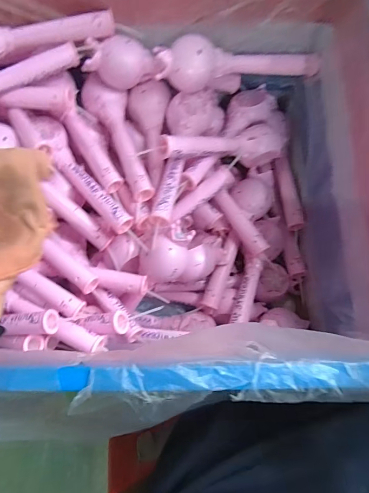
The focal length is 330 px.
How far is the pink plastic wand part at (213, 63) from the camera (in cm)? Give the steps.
Opposite edges: (154, 76), (314, 54)
Physical size ~ 28.9 cm
Size in the image = sqrt((314 - 154)**2 + (76 - 54)**2) = 162 px
Distance from the camera = focal length * physical size / size in the image = 330 * 28.9 / 162 = 58.9 cm
